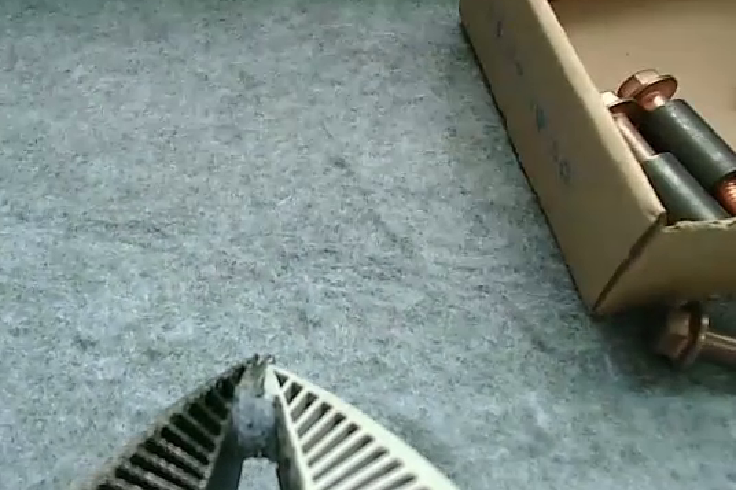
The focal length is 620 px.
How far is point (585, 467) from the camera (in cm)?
17.2
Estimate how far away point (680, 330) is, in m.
0.173
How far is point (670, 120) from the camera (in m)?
0.210
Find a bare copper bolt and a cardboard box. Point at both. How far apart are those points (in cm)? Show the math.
Bare copper bolt: pixel (685, 339), depth: about 17.3 cm
Cardboard box: pixel (606, 213), depth: about 17.1 cm
Offset across the image: about 4.2 cm
Depth offset = 17.3 - 17.1 = 0.2 cm
Distance = sqrt(offset across the image^2 + depth offset^2) = sqrt(4.2^2 + 0.2^2) = 4.2 cm
